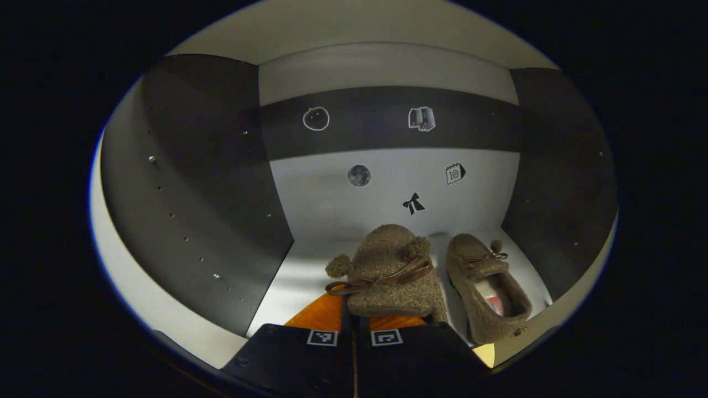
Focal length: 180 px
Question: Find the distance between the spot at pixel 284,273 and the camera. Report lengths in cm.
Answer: Somewhere near 28.2 cm.

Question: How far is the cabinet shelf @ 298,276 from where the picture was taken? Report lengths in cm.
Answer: The camera is 27.6 cm from the cabinet shelf @ 298,276.

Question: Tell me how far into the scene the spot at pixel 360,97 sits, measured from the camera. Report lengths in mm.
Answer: That's 230 mm.

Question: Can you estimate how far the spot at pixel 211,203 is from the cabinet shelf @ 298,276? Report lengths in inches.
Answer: ~8.0 in

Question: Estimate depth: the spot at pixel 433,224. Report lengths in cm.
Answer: Estimated at 33.1 cm.

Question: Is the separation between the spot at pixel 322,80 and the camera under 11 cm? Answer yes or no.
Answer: no

